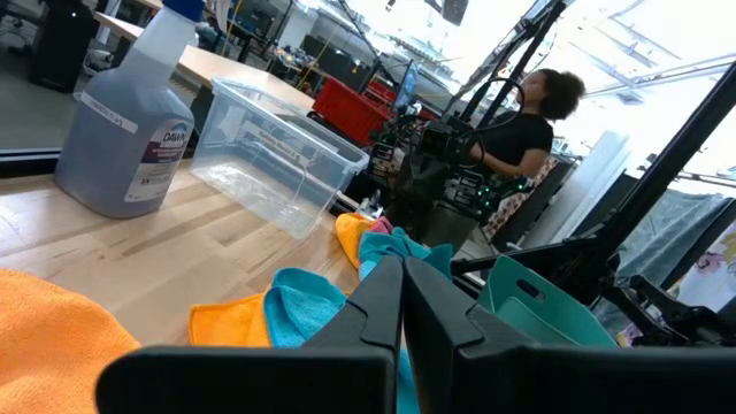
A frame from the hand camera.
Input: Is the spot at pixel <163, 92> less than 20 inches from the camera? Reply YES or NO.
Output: YES.
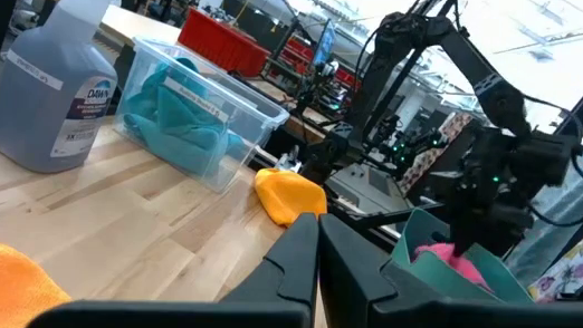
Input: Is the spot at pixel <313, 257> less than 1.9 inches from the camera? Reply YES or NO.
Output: NO.
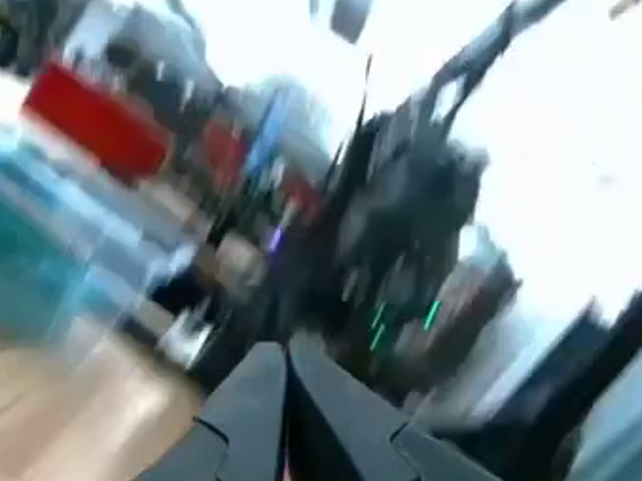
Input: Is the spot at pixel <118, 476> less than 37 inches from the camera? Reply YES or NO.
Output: YES.
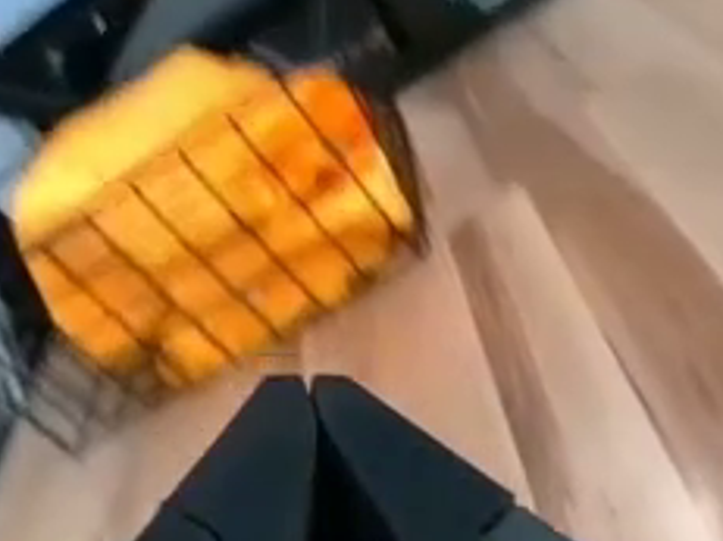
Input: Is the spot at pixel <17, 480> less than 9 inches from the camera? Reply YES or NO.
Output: NO.
